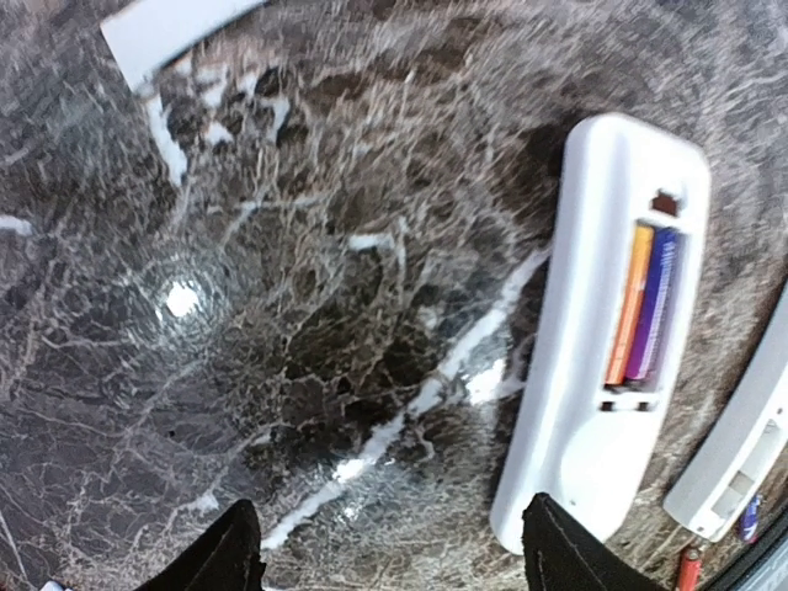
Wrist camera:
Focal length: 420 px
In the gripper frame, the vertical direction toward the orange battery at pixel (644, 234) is up.
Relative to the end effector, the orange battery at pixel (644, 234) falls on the right.
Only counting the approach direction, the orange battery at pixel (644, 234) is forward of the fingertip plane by 3.1 cm.
